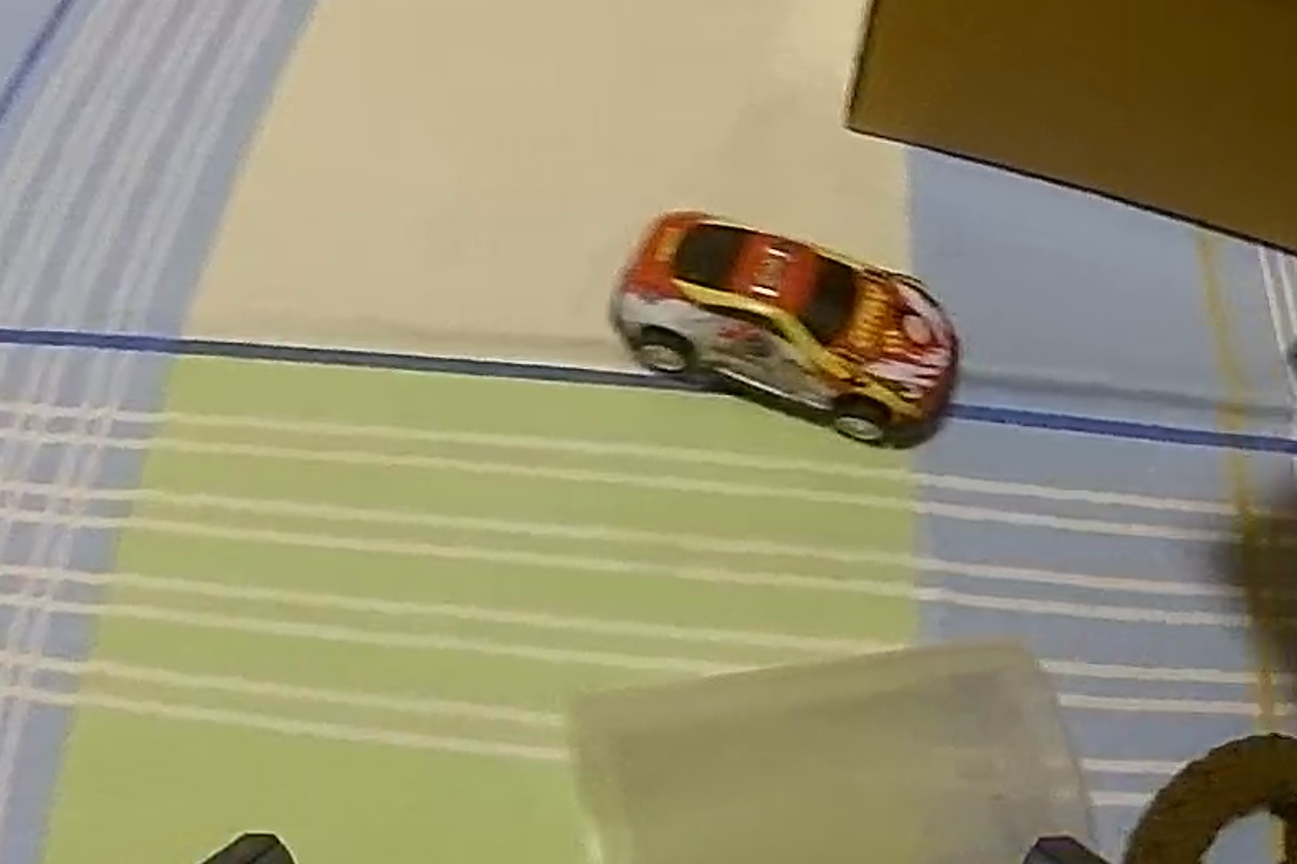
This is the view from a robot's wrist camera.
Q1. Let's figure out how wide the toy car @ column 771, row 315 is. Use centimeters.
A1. 3 cm

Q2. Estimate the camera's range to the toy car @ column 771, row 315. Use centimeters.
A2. 21 cm

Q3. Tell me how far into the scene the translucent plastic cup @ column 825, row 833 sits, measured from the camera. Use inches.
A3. 8 in

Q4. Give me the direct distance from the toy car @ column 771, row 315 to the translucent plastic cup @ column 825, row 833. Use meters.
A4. 0.09 m

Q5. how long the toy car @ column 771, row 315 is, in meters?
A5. 0.06 m

